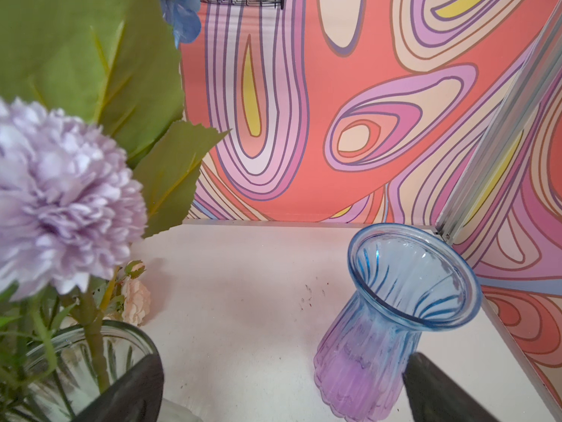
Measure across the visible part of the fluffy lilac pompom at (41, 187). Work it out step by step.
Actual size ≈ 5.1 cm
Edge pixels: (41, 105), (41, 288)
Size in the image = 288 - 105 = 183 px
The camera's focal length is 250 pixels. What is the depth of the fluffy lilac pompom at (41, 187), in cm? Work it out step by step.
Depth = focal length * actual size / size in the image = 250 * 5.1 / 183 = 7.0 cm
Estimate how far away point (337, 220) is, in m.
0.606
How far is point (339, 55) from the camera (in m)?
0.413
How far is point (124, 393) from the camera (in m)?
0.071
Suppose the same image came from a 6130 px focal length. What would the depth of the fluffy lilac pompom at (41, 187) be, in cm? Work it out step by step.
Depth = focal length * actual size / size in the image = 6130 * 5.1 / 183 = 170.8 cm
